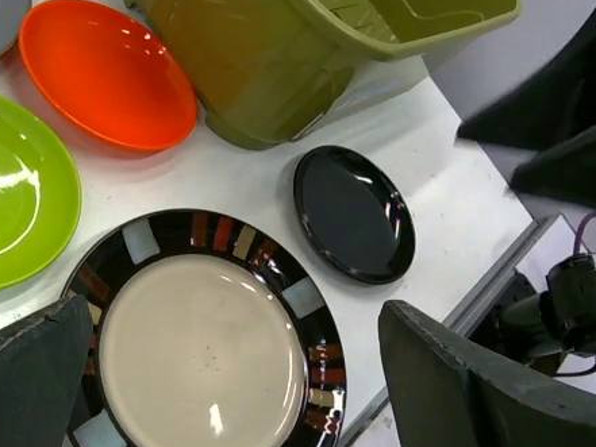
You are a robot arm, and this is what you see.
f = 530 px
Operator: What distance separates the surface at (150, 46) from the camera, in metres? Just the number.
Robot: 0.465
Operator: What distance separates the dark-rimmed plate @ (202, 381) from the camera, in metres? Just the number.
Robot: 0.369
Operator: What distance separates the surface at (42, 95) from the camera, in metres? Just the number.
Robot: 0.364
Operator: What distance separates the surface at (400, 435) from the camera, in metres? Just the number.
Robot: 0.129
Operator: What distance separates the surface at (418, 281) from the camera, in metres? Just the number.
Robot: 0.563
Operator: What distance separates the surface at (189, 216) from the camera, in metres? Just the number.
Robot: 0.398
